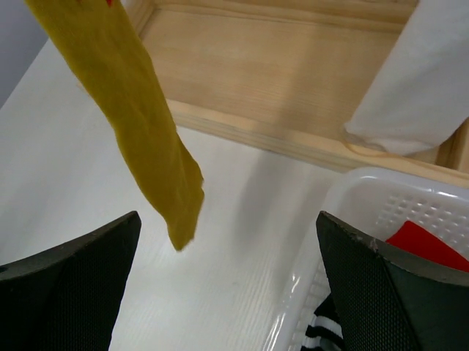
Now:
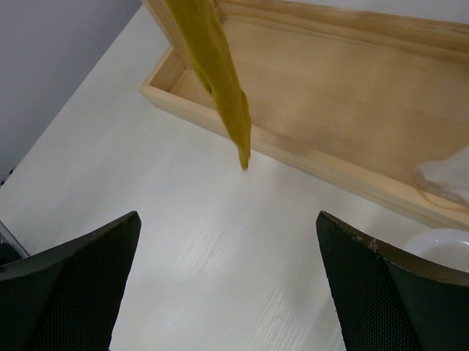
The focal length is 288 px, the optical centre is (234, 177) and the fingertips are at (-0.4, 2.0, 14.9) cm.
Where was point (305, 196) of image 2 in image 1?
[249, 167]
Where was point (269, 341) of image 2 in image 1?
[229, 306]
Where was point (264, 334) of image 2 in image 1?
[224, 302]
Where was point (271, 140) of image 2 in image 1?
[211, 119]
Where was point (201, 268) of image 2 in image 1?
[156, 253]
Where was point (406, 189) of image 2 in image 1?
[333, 143]
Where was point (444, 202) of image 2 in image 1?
[367, 150]
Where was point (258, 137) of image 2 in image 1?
[198, 117]
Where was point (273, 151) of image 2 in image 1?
[214, 129]
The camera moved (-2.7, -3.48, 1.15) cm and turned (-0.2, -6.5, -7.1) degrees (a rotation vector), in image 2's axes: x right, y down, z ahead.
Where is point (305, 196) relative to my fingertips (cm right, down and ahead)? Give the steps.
Match in image 1: (249, 167)
Lens distortion: small
With the camera's turn undone = (249, 167) rotated by (0.2, 6.5, 7.1) degrees = (283, 170)
Shift in y = 170 - 196 = -26 px
Pixels from centre = 170 - 177 = -7 px
Depth = (focal length · move down - pixels from centre · move ahead) / shift = (288 · (-3.48) - (-7) · 1.15) / (-26) = (-1002.24 - (-8.05)) / (-26) = -994.19 / (-26) = 38.2 cm
Right of the camera = (x - centre x) · depth / focal length = (305 - 234) · 38.2 / 288 = 9.4 cm
Down from the camera = (y - centre y) · depth / focal length = (196 - 177) · 38.2 / 288 = 2.5 cm
From the fingertips = (right, down, depth) - fingertips = (9.4, 2.5, 38.2) - (-0.4, 2.0, 14.9) = (9.8, 0.5, 23.3) cm
If I closed now, would that point be between the fingertips? no
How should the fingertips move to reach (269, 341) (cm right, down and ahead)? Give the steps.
Match in image 1: (229, 306)
Lens distortion: small
With the camera's turn undone = (229, 306) rotated by (0.2, 6.5, 7.1) degrees = (246, 305)
Shift in y = 305 - 341 = -36 px
Pixels from centre = 305 - 177 = 128 px
Depth = (focal length · move down - pixels from centre · move ahead) / shift = (288 · (-3.48) - 128 · 1.15) / (-36) = (-1002.24 - 147.2) / (-36) = -1149.44 / (-36) = 31.9 cm
Right of the camera = (x - centre x) · depth / focal length = (269 - 234) · 31.9 / 288 = 3.9 cm
Down from the camera = (y - centre y) · depth / focal length = (341 - 177) · 31.9 / 288 = 18.2 cm
From the fingertips = (right, down, depth) - fingertips = (3.9, 18.2, 31.9) - (-0.4, 2.0, 14.9) = (4.3, 16.2, 17.0) cm
If I closed now, would that point be between the fingertips? no
